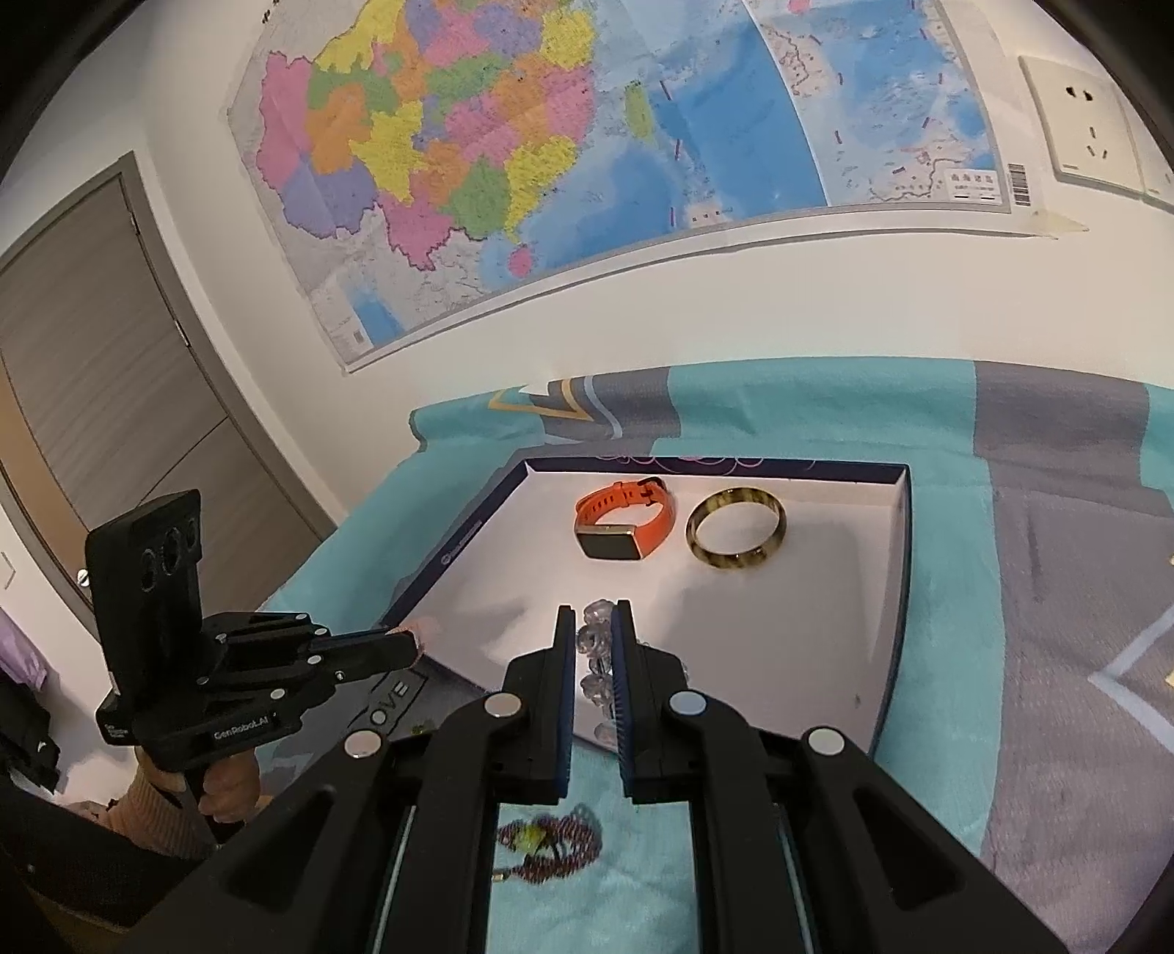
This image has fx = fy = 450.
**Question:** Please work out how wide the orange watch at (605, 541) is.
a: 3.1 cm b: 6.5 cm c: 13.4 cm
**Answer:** b

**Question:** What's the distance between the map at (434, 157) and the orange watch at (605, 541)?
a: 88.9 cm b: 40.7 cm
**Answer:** b

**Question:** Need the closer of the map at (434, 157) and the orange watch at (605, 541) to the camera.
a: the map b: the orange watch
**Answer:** b

